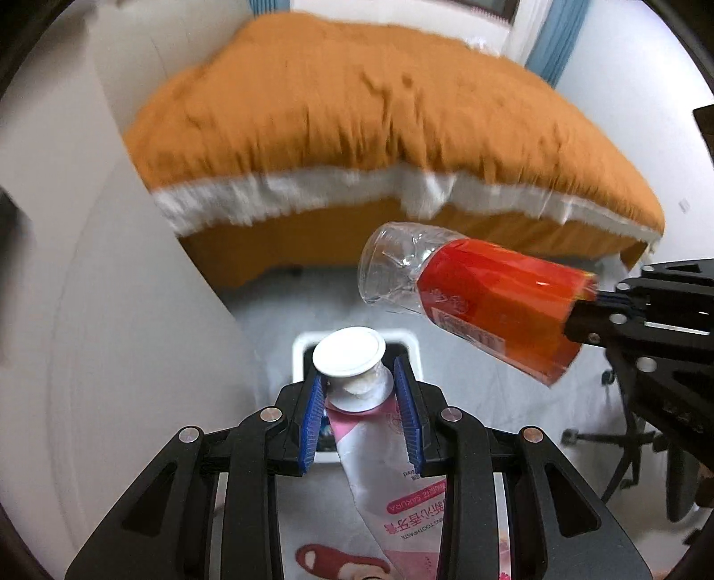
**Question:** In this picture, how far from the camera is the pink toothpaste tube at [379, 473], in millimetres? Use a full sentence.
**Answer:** The pink toothpaste tube at [379, 473] sits 102 millimeters from the camera.

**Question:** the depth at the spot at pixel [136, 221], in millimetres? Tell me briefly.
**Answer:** The depth of the spot at pixel [136, 221] is 185 millimeters.

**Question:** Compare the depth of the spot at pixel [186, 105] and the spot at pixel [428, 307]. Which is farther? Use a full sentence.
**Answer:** As for the spot at pixel [186, 105] and the spot at pixel [428, 307], the farther away is the spot at pixel [186, 105].

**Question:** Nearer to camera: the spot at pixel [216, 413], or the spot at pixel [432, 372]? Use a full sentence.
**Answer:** Between the spot at pixel [432, 372] and the spot at pixel [216, 413], the nearer to the camera turns out to be the spot at pixel [216, 413].

